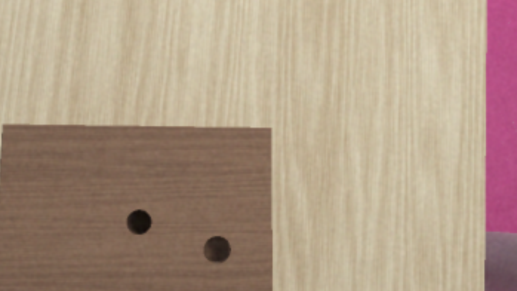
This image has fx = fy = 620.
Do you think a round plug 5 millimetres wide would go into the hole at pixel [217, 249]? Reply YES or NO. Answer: YES
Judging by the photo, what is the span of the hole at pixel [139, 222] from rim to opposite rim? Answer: ~9 millimetres
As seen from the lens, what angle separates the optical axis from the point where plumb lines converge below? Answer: ~9°
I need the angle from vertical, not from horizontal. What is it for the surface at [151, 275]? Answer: ~90°
